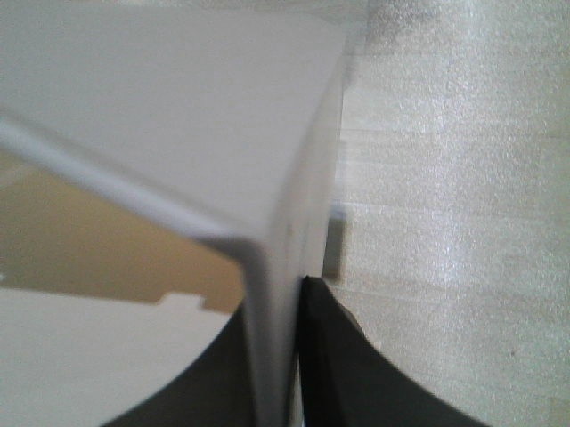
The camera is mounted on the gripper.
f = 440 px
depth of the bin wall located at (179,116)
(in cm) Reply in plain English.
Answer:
The bin wall located at (179,116) sits 11.4 cm from the camera.
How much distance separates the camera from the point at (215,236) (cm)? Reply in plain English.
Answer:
From the lens, the point at (215,236) is about 7.1 cm away.
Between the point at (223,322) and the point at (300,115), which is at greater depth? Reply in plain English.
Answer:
In this photo, of the point at (223,322) and the point at (300,115), the more distant one is the point at (223,322).
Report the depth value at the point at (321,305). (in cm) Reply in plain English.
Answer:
In camera coordinates, the point at (321,305) has a depth of 9.9 cm.
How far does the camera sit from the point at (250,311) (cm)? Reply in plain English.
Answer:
The camera is separated from the point at (250,311) by 9.5 cm.
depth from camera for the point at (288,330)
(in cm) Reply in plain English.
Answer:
The point at (288,330) appears at a camera distance of 10.9 cm.
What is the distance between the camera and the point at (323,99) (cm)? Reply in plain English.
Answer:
The depth at the point at (323,99) is 11.8 cm.
